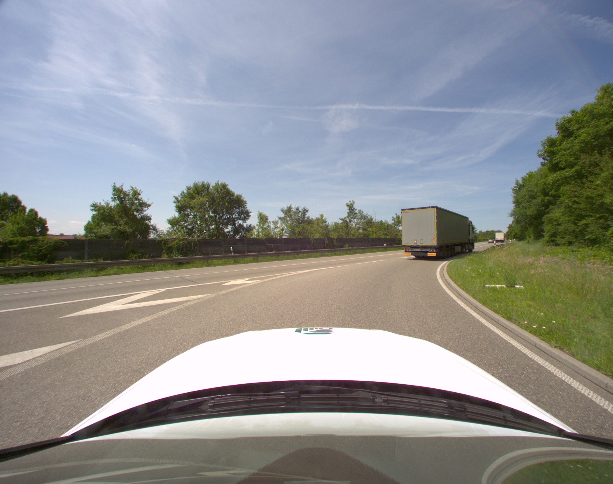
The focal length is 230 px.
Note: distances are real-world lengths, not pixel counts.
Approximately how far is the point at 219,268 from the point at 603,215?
2420 centimetres

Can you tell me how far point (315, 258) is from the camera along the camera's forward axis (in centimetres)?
2216

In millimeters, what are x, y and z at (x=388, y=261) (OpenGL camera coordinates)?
(5629, -1480, -16570)

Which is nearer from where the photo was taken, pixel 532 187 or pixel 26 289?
pixel 26 289

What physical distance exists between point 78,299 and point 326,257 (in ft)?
61.3

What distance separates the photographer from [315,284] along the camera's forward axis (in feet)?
27.5

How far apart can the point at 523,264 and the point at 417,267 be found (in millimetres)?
4397

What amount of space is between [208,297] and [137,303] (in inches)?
66.0

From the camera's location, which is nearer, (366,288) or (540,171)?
(366,288)

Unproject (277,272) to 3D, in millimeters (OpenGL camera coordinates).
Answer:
(-1687, -1593, -11452)

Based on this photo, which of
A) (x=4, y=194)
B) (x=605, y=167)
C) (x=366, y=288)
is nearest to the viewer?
(x=366, y=288)

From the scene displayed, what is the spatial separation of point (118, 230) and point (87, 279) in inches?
621

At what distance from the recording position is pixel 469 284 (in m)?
7.42

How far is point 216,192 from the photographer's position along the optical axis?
90.6 ft

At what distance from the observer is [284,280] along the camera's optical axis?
9.18 m

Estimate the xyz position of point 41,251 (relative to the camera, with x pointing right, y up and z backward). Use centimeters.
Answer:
(-1410, -57, -1201)

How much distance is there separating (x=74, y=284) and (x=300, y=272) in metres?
9.92

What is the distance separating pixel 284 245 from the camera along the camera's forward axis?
2312 centimetres

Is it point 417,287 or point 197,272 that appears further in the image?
point 197,272

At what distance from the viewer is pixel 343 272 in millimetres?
11066

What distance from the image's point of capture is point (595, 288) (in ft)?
18.0

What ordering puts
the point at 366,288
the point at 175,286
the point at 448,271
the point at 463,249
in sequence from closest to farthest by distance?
the point at 366,288
the point at 175,286
the point at 448,271
the point at 463,249

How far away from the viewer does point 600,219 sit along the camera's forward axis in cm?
1373
